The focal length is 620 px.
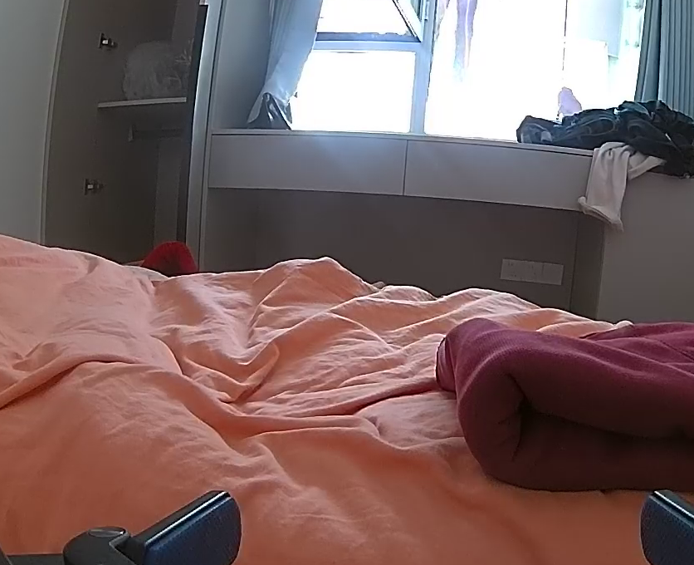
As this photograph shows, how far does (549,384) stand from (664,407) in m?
0.064

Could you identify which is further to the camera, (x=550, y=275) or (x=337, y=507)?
(x=550, y=275)

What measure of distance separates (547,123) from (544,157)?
0.636ft

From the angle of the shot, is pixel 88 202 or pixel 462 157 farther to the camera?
pixel 88 202

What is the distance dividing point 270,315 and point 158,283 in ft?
1.176

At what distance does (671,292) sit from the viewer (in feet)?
6.023

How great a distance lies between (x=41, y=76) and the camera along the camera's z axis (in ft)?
6.158

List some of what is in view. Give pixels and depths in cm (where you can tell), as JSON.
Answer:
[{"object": "window bench", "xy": [476, 164]}, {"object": "open wardrobe", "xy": [144, 65], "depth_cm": 228.3}, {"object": "orange duvet", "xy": [185, 405], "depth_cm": 37.2}, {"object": "dark red garment", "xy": [625, 405], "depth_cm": 27.9}]

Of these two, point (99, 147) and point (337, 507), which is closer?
point (337, 507)

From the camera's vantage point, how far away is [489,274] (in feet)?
8.119

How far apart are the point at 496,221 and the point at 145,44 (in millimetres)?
1612

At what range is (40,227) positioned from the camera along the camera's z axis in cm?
199.9

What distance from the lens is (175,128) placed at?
2.559 meters

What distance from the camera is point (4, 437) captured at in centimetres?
30.9

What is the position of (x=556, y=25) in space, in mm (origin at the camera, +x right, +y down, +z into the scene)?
(923, -1215, 2590)

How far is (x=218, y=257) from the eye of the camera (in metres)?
2.239

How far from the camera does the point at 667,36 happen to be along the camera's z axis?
2152 mm

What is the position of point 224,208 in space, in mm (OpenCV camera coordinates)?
(-452, -271, 2243)
